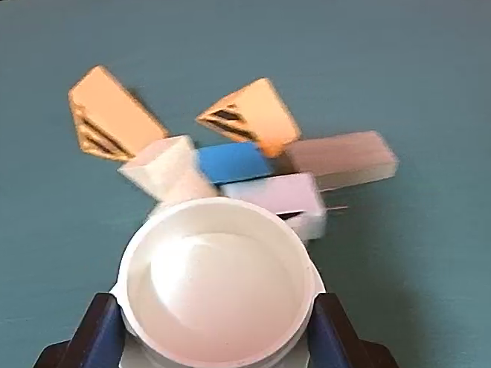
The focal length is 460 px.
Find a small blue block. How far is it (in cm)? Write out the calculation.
Pixel: (222, 162)
Edge pixels: (199, 167), (264, 157)
Size in pixels = sqrt((264 - 199)^2 + (167 - 157)^2) = 66 px
Real size ≈ 3.2 cm
Depth = focal length * real size / size in pixels = 460 * 3.2 / 66 = 22.3 cm
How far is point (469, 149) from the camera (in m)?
0.271
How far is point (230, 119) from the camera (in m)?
0.260
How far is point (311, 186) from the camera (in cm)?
21.2
